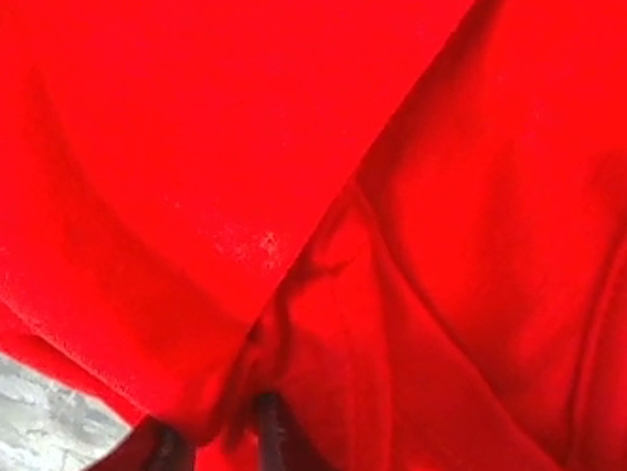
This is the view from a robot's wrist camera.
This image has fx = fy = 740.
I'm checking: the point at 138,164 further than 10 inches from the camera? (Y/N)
N

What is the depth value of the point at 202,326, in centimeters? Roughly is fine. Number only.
14

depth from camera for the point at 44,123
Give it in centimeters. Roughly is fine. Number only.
13

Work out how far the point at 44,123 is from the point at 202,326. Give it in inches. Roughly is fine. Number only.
2

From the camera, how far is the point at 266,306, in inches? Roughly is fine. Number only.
5

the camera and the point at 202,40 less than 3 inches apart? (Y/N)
N

